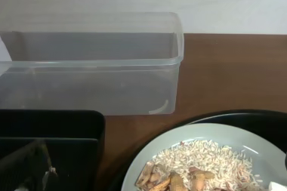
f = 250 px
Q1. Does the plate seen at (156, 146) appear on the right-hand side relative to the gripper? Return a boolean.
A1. False

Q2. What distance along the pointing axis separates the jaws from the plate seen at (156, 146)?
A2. About 5.8 in along the axis.

